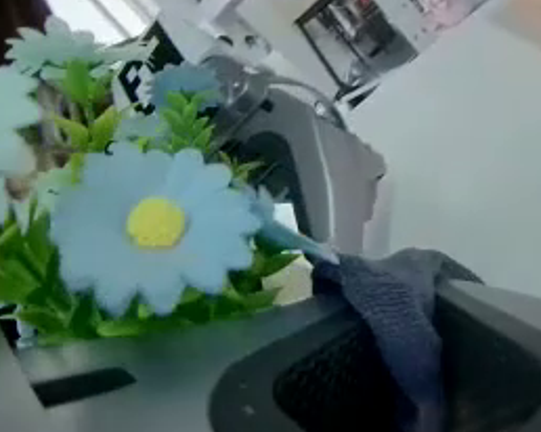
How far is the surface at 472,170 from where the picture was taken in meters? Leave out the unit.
0.163
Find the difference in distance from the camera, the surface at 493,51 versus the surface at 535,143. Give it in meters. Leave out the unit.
0.084
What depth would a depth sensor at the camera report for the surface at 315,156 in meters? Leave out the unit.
0.157
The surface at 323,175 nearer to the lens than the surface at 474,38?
Yes.
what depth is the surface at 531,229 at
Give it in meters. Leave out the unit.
0.109
